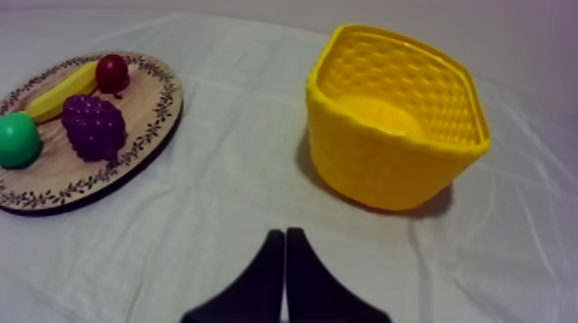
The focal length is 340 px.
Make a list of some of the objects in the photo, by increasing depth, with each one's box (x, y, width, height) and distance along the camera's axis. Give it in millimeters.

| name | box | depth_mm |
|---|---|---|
| green toy fruit | [0, 113, 40, 55] | 269 |
| purple toy grapes | [62, 95, 65, 68] | 287 |
| yellow toy banana | [26, 62, 71, 62] | 329 |
| round wooden tray | [0, 52, 182, 159] | 376 |
| red toy fruit | [95, 54, 34, 40] | 378 |
| yellow plastic basket | [306, 26, 184, 184] | 439 |

